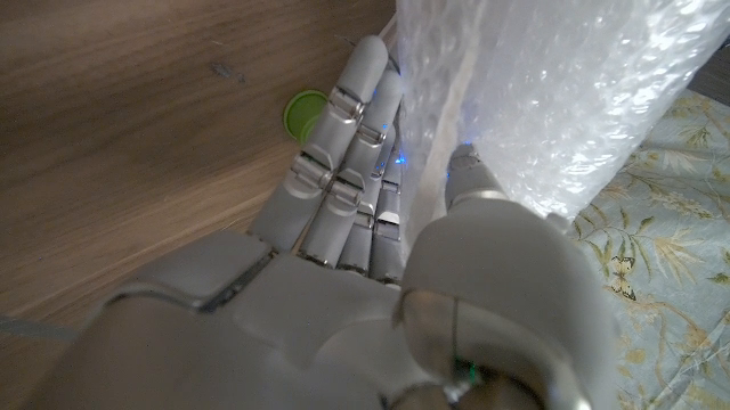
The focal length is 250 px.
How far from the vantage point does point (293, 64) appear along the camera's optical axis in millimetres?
212

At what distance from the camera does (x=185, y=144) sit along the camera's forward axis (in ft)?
0.683

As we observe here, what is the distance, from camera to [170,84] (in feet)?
0.581

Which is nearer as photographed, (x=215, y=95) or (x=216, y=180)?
(x=215, y=95)

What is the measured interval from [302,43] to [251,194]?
15.1cm

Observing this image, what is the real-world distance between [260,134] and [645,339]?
737 millimetres

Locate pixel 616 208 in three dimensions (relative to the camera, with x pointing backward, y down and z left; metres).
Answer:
(-0.579, -0.010, -0.563)

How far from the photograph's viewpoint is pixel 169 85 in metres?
0.177

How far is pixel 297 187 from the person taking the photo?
9.4 centimetres

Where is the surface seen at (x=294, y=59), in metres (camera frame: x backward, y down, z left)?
(-0.210, -0.118, 0.063)

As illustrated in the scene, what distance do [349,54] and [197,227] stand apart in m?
0.226

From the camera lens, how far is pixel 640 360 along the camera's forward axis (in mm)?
474

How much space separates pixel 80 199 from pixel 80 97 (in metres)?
0.080

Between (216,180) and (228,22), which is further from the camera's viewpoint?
(216,180)

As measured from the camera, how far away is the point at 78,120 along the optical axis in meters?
0.164

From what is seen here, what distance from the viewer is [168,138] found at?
199 mm

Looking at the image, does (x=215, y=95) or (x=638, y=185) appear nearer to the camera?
(x=215, y=95)
